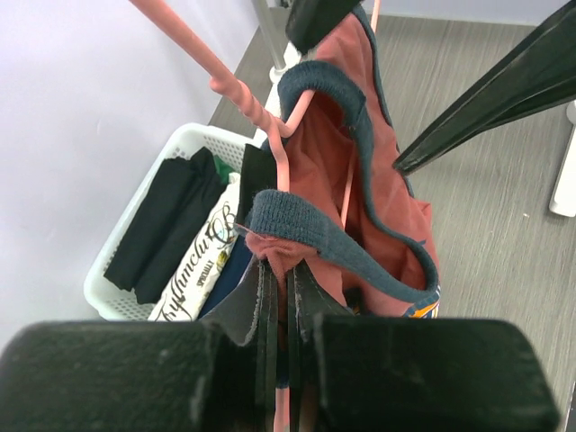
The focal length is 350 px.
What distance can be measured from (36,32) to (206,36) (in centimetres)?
31.3

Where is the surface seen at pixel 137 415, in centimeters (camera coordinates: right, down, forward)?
(-1.3, 1.6, 2.9)

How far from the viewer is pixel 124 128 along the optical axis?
572 millimetres

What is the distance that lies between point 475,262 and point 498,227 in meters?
0.064

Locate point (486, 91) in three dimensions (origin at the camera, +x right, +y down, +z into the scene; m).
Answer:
(0.051, -0.033, 0.090)

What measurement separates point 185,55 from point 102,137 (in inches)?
8.79

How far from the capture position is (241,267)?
54.7 centimetres

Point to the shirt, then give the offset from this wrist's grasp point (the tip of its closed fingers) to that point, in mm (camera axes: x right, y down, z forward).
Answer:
[324, 172], offset (23, -43, 46)

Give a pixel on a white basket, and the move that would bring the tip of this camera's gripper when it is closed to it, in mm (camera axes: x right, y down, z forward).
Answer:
(136, 288), offset (-235, 92, 401)

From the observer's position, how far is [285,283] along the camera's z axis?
11.8cm

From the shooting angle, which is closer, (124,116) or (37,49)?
(37,49)

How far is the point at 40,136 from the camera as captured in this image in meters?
0.463

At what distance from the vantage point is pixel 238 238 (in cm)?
56.0

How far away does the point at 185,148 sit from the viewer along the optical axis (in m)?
0.639

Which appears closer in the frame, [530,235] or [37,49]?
[37,49]

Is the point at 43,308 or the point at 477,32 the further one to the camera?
the point at 477,32

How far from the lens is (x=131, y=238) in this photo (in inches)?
22.60

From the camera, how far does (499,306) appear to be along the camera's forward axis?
49.0 centimetres

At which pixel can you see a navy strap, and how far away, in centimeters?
[297,220], 12.0 centimeters

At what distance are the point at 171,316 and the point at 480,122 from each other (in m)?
0.504
